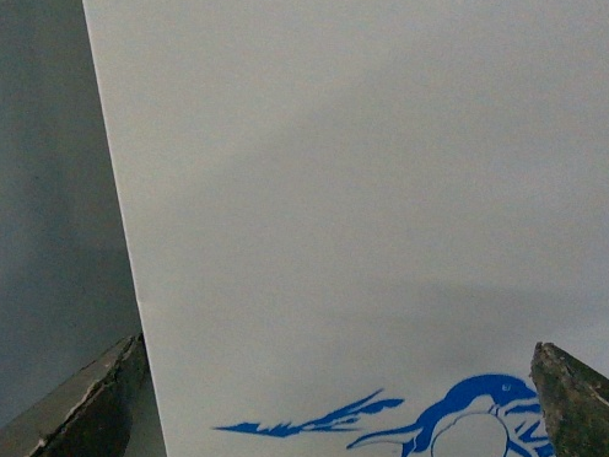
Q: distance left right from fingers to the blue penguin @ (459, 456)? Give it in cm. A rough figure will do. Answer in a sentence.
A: Relative to the jaws, the side-to-side position of the blue penguin @ (459, 456) is 8 centimetres to the right.
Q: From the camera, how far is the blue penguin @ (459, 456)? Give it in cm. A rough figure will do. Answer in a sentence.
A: The z-distance from the camera to the blue penguin @ (459, 456) is 27 centimetres.
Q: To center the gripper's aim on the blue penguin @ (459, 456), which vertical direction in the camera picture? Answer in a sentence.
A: In my own camera frame, to point at the blue penguin @ (459, 456) I have to go down.
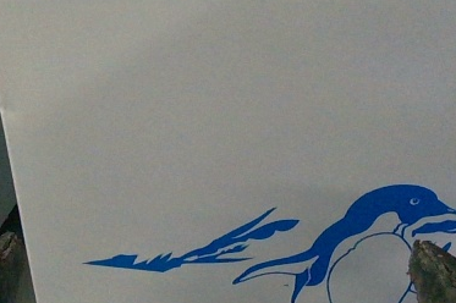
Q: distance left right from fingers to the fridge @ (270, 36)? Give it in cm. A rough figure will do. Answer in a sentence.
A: Relative to the jaws, the side-to-side position of the fridge @ (270, 36) is 3 centimetres to the right.
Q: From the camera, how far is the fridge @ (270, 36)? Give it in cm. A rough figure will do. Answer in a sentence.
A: The z-distance from the camera to the fridge @ (270, 36) is 19 centimetres.
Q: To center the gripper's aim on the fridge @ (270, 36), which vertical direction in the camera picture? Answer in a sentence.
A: In my own camera frame, to point at the fridge @ (270, 36) I have to go up.
